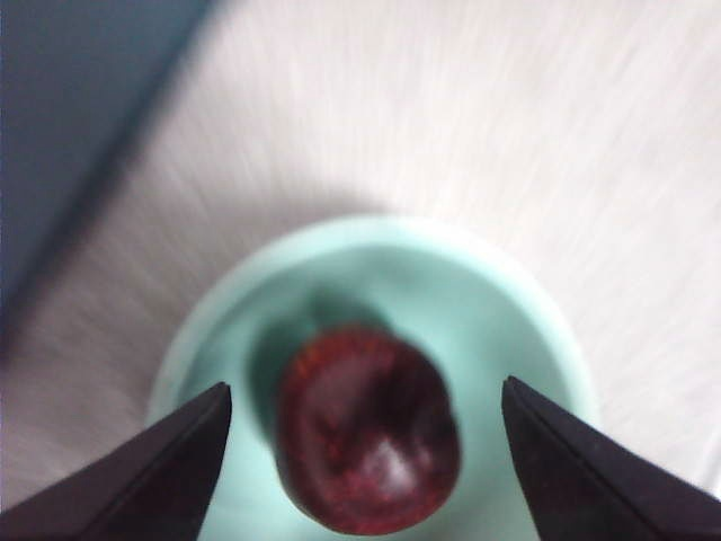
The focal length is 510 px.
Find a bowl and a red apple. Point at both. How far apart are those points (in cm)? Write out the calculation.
Bowl: pixel (414, 276), depth: about 17.1 cm
Red apple: pixel (368, 450), depth: about 14.1 cm
Difference in the image plane: about 5.0 cm
Depth difference = 17.1 - 14.1 = 3.0 cm
Total distance = sqrt(difference in the image plane^2 + depth difference^2) = sqrt(5.0^2 + 3.0^2) = 5.8 cm
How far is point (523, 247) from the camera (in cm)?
21.0
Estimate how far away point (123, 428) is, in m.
0.191
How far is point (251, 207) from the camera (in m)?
0.202
